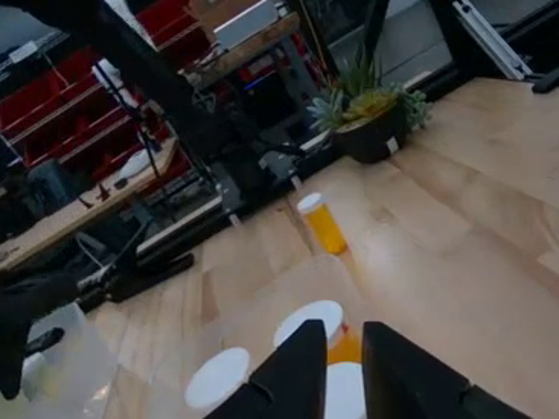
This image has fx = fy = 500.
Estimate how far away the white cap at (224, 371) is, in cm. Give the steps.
Physical size ≈ 4.5 cm
Edges: (190, 406), (246, 350)
Size in the image = √((246 − 190)² + (406 − 350)²) = 79 px
Depth = focal length × physical size / size in the image = 500 × 4.5 / 79 = 28.5 cm
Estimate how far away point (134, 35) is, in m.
0.595
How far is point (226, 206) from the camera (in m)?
0.733
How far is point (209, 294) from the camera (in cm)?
57.1
